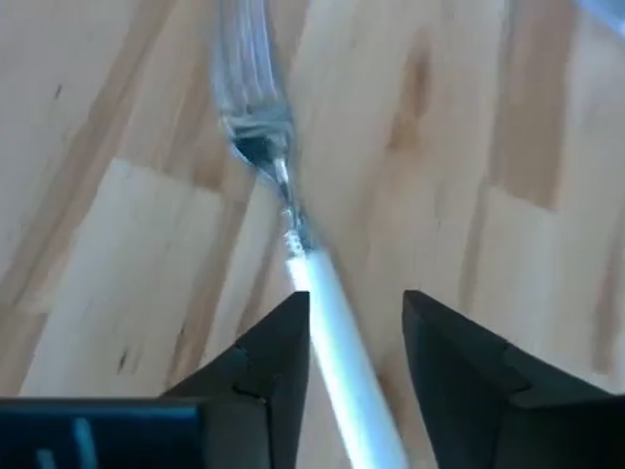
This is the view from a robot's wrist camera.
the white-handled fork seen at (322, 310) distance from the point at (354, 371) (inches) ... 0.9
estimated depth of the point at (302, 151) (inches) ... 6.0
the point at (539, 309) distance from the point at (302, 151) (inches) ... 4.8
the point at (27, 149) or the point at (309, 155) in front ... point at (27, 149)
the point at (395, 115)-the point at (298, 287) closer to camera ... point at (298, 287)
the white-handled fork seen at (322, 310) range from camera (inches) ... 5.5
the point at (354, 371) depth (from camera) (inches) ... 5.4
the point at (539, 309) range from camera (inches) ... 7.0
